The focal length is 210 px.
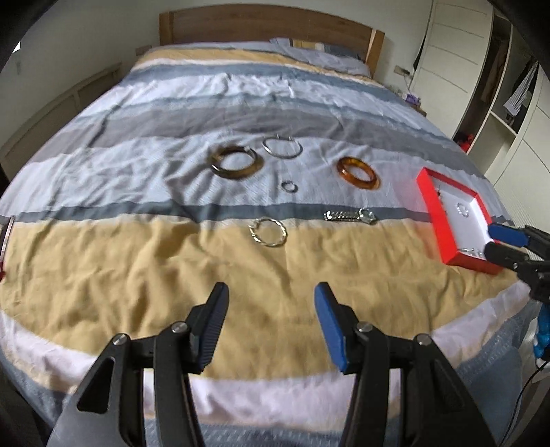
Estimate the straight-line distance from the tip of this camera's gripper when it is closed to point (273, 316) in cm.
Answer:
6.1

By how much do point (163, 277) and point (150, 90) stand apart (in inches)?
29.29

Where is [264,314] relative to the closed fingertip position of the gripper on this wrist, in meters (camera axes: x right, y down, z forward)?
(-0.007, 0.039, 0.047)

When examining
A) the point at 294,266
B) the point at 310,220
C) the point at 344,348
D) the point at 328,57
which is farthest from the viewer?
the point at 328,57

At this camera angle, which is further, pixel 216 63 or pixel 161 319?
pixel 216 63

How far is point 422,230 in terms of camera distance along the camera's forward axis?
0.27 meters

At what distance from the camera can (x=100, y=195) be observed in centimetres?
23.3

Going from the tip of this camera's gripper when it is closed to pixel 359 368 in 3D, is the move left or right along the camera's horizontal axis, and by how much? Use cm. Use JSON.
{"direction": "right", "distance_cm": 3.1}

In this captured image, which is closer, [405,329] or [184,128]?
[405,329]

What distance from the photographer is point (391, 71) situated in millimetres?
1331

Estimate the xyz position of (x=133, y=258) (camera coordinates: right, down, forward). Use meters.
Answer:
(-0.151, 0.029, 0.193)

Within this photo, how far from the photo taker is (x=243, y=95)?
0.50 metres

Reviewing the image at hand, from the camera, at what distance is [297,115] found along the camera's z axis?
0.45m

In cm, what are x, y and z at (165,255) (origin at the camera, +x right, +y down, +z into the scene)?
(-10.7, 2.4, 19.3)

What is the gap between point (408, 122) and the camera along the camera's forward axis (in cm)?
60.6

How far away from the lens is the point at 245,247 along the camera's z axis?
22.1 centimetres

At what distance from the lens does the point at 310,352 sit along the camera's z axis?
161mm

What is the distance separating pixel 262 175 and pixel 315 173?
0.08m

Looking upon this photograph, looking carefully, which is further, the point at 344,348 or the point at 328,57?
the point at 328,57

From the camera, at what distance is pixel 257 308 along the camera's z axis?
180 mm

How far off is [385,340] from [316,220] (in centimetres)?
19.9

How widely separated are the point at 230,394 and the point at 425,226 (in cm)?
35.1

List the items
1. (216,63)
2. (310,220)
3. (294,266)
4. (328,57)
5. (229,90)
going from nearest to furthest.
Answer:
(294,266)
(310,220)
(229,90)
(216,63)
(328,57)

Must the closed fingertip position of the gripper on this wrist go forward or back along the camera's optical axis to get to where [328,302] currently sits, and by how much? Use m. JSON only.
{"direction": "back", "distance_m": 0.036}

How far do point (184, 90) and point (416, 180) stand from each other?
0.69 meters

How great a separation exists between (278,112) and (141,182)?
34.4cm

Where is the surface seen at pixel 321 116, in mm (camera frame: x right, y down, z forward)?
(126, -294, 469)
